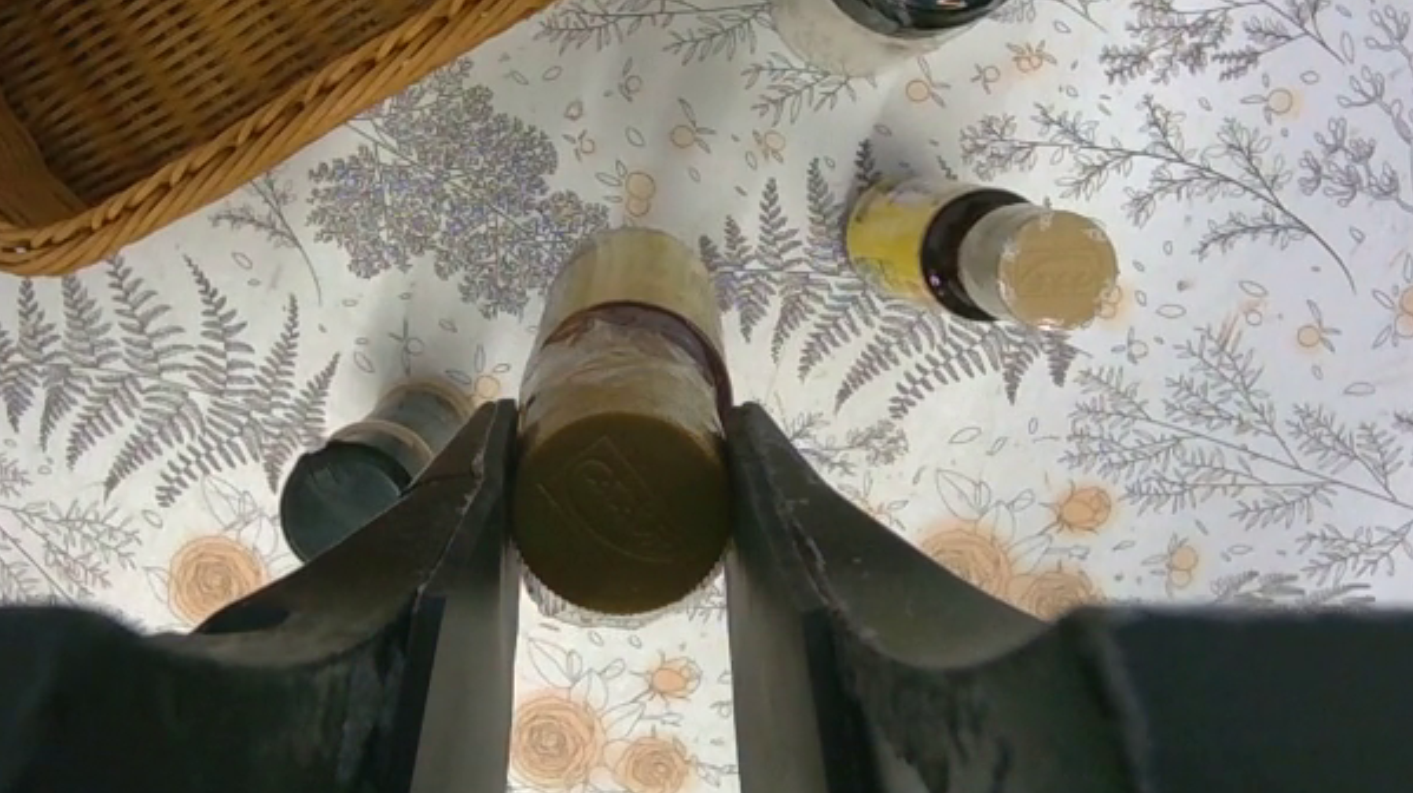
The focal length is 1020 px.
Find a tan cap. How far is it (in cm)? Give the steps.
Position in the image: (1041, 263)
Edge pixels: (962, 254), (1115, 280)
Span in pixels = √((1115 − 962)² + (280 − 254)²) = 155 px
Real span ≈ 3.4 cm
Depth = focal length × real span / span in pixels = 1020 × 3.4 / 155 = 22.4 cm
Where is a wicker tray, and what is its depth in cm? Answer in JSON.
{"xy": [109, 1], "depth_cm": 36.8}
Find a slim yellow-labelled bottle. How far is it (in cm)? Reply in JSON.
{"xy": [970, 251], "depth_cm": 24.9}
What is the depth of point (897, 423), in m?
0.39
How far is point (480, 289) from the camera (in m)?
0.39
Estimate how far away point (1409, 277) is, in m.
0.38
